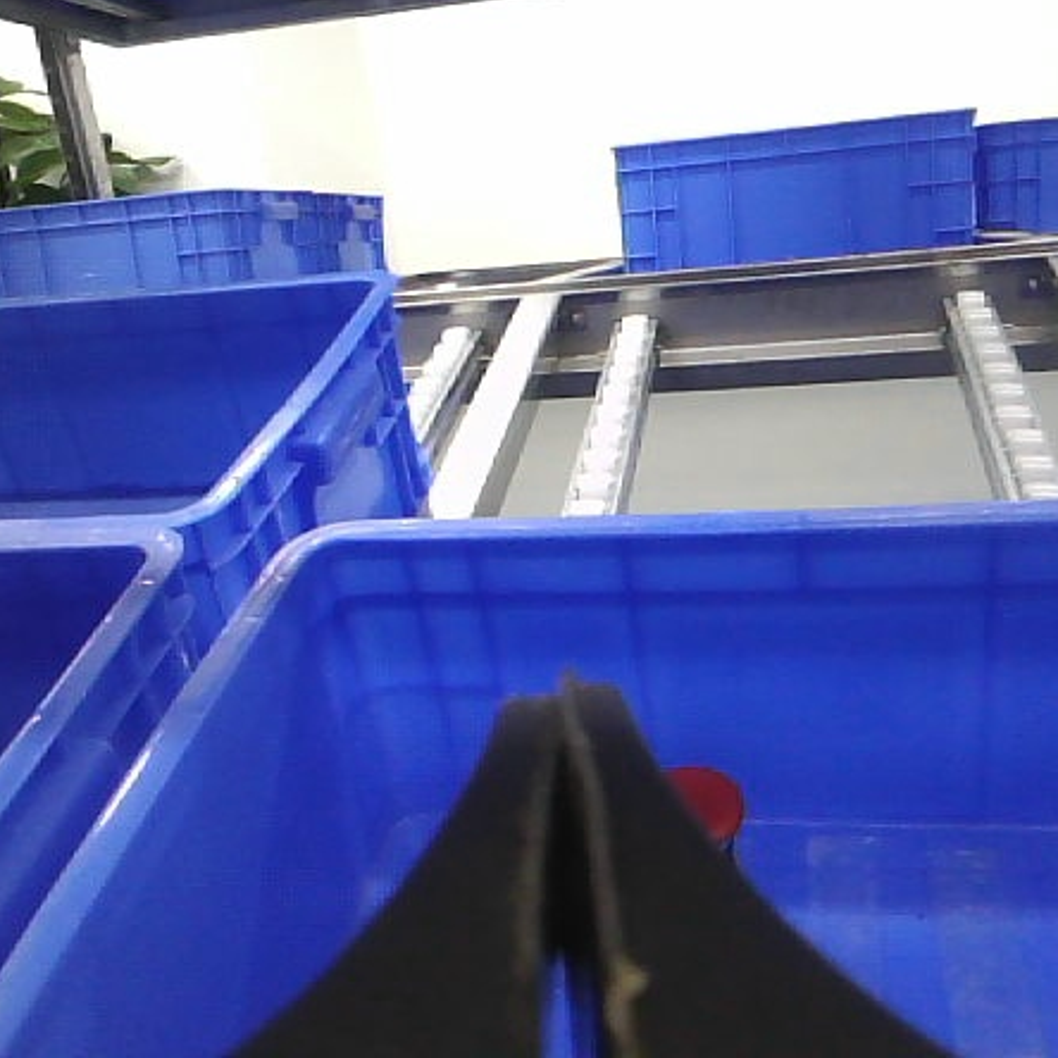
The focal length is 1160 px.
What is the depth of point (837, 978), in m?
0.070
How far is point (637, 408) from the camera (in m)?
0.932
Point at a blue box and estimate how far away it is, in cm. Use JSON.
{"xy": [160, 241], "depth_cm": 154.9}
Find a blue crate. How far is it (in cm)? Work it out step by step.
Pixel: (861, 187)
Edges: (620, 210), (974, 176)
Apparent size = √((974 - 620)² + (210 - 176)²) = 356 px
Real size ≈ 40.2 cm
Depth = focal length × real size / apparent size = 1160 × 40.2 / 356 = 131.0 cm
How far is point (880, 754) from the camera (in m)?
0.489
